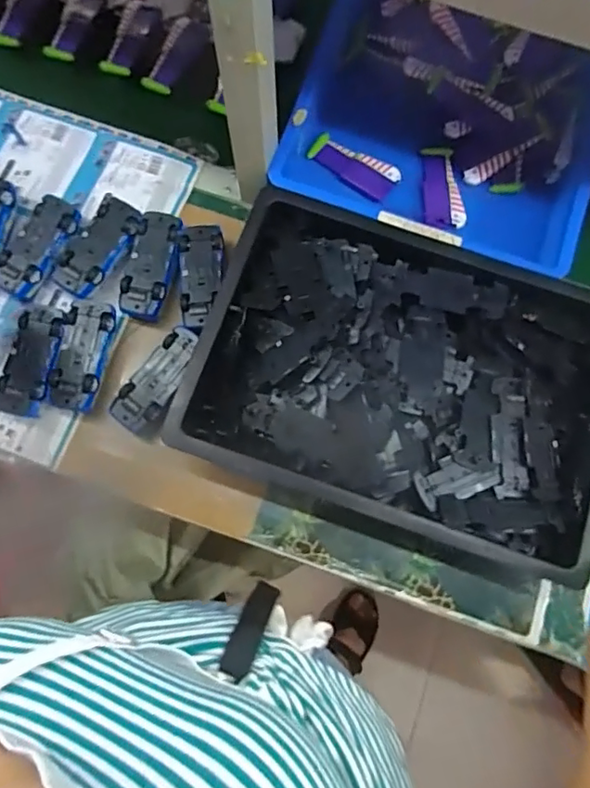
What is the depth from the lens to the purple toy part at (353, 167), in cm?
73.9
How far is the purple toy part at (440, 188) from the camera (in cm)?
73.5
